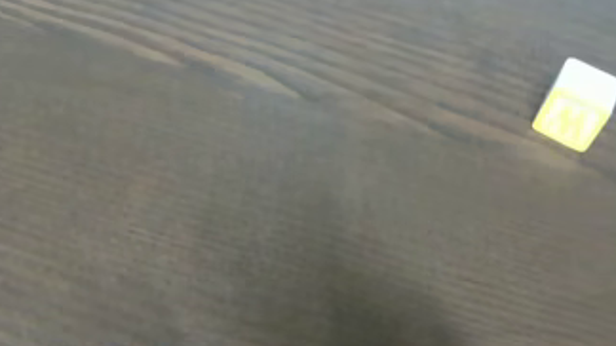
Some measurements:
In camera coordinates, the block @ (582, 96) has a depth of 30.3 centimeters.
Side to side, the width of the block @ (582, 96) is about 3.0 centimeters.
